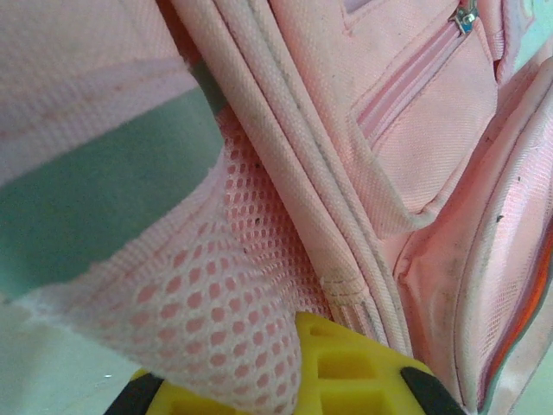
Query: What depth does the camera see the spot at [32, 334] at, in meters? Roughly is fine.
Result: 0.09 m
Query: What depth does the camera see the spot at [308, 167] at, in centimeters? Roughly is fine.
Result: 9 cm
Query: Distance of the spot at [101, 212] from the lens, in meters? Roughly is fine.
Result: 0.05 m
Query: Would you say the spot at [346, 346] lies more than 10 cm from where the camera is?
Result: no
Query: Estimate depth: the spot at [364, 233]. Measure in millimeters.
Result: 95 mm
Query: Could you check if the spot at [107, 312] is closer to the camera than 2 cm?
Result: no
